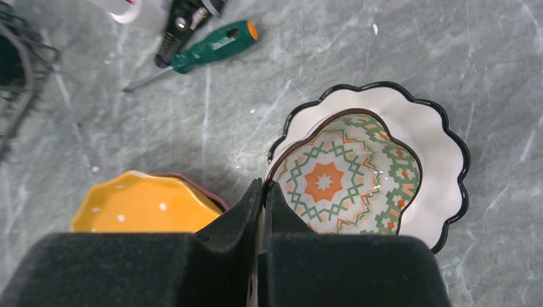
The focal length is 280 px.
Query: How far does the camera sit from the surface at (246, 27)? I need it in centimetres. Roughly is fine.
Result: around 24 centimeters
Query: Depth estimate for the surface at (403, 57), please. I need it in centimetres. Roughly is fine.
Result: around 23 centimeters
Query: Find the depth of the surface at (255, 47). I need it in centimetres. Roughly is fine.
Result: around 26 centimeters
Query: Identify whichever of the surface at (466, 100) and the surface at (106, 225) lies farther from the camera.
Result: the surface at (106, 225)
Query: How far does the surface at (258, 32) lie from the point of view of this shot? I need it in centimetres. Roughly is fine.
Result: around 26 centimeters
Query: Give me the range from the camera to the surface at (230, 80). I need it in centimetres. Roughly is fine.
Result: around 27 centimeters
